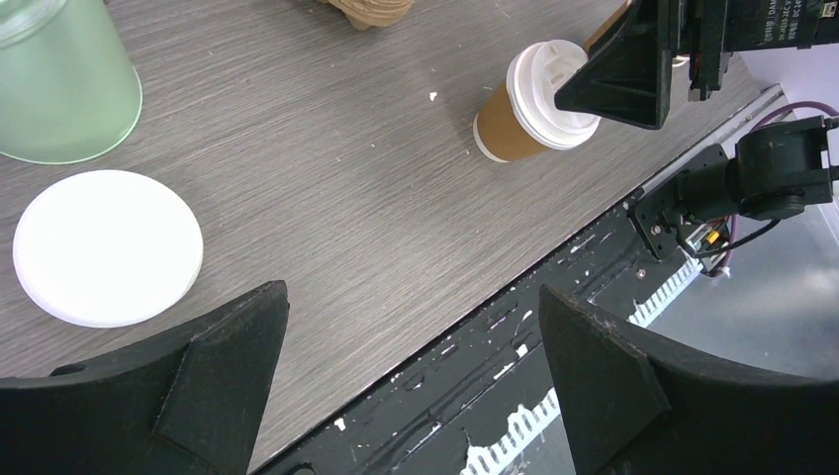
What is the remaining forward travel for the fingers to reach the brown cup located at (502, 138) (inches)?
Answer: Projected onto the approach axis, the distance from the fingertips to the brown cup located at (502, 138) comes to 9.1 in.
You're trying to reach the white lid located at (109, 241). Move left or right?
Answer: In the photo, the white lid located at (109, 241) is found to the left of the gripper.
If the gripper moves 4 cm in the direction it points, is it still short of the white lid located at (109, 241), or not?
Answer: Yes.
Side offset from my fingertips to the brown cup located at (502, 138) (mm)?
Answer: Relative to the jaws, the side-to-side position of the brown cup located at (502, 138) is 76 mm right.
